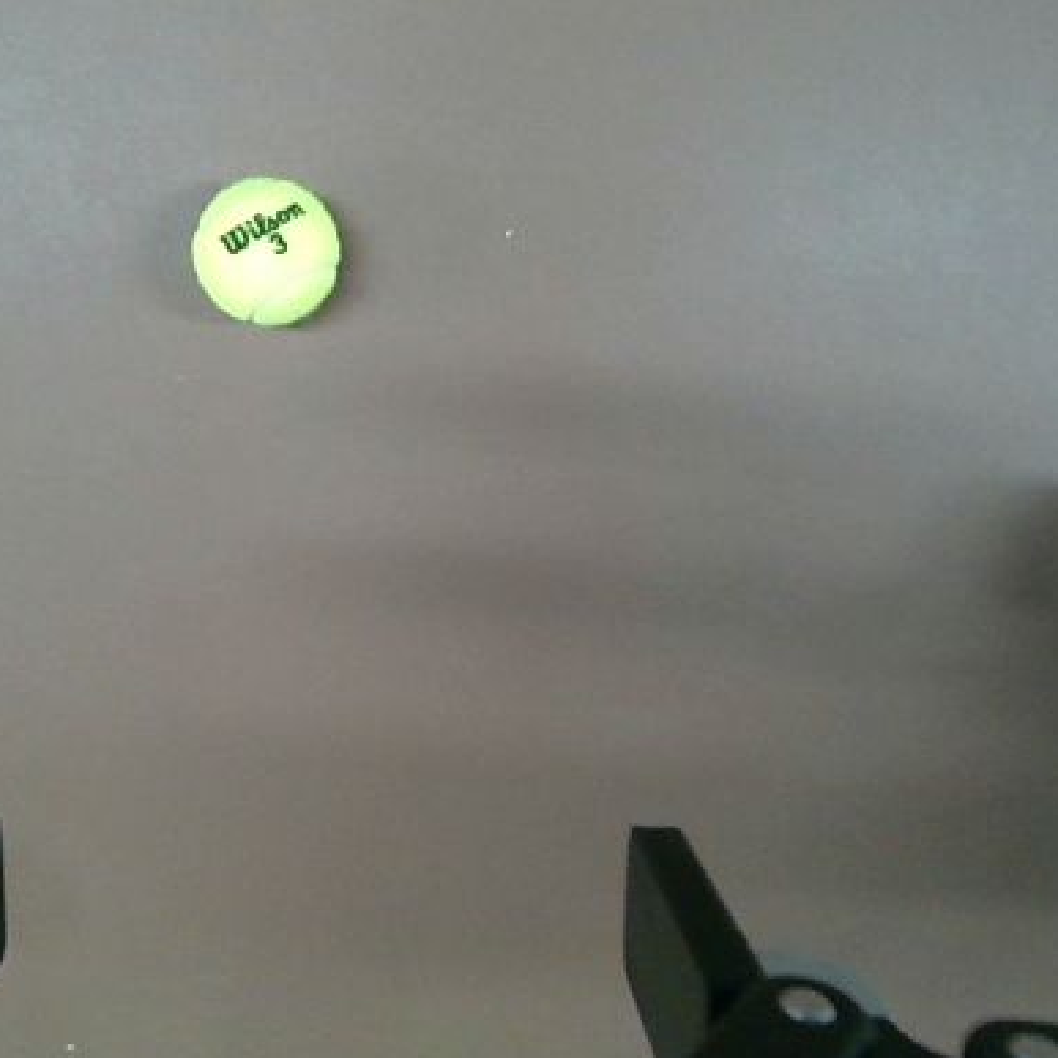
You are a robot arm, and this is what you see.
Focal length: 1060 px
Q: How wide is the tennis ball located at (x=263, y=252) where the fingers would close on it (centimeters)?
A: 6.9
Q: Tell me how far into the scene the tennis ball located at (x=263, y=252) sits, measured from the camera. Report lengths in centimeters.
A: 47.5
